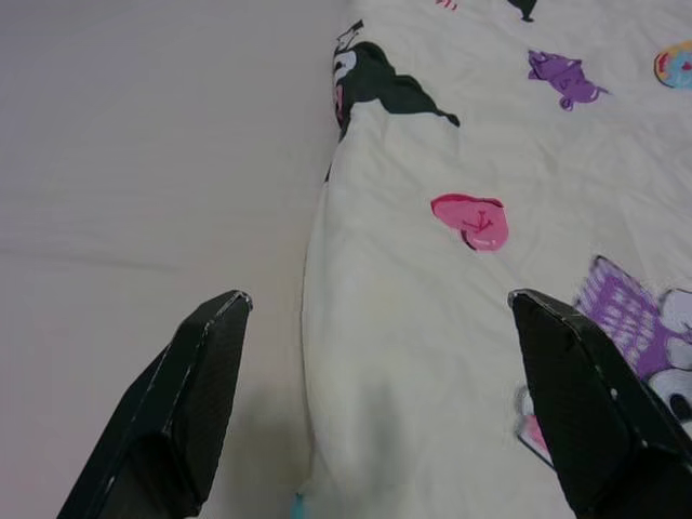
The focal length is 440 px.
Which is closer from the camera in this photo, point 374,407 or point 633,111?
point 374,407

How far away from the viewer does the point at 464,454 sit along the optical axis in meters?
0.27

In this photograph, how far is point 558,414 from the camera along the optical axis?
8.7cm

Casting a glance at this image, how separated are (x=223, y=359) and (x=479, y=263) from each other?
293 millimetres

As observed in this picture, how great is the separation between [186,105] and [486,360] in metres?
0.43

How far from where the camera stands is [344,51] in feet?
1.74

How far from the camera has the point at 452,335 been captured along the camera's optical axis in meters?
0.31

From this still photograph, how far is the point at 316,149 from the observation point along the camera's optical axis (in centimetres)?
46.5

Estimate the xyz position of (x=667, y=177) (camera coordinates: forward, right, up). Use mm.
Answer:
(451, 327, 84)

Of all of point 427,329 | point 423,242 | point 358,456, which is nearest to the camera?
point 358,456

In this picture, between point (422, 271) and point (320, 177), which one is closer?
point (422, 271)

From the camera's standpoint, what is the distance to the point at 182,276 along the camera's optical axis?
376mm

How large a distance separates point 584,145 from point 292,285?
34.6cm

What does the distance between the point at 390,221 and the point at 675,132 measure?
0.38 metres

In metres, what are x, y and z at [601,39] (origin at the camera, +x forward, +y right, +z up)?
(0.600, 0.345, 0.301)

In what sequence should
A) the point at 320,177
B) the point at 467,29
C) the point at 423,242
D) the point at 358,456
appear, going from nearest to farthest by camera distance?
the point at 358,456
the point at 423,242
the point at 320,177
the point at 467,29

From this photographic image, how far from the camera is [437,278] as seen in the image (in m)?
0.34

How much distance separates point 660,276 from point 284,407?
1.068 feet

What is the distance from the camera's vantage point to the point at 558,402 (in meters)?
0.09

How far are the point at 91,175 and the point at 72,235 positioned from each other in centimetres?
7.7

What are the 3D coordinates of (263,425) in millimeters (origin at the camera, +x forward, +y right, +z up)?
(305, -59, -115)

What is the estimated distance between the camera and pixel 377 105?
45.2cm
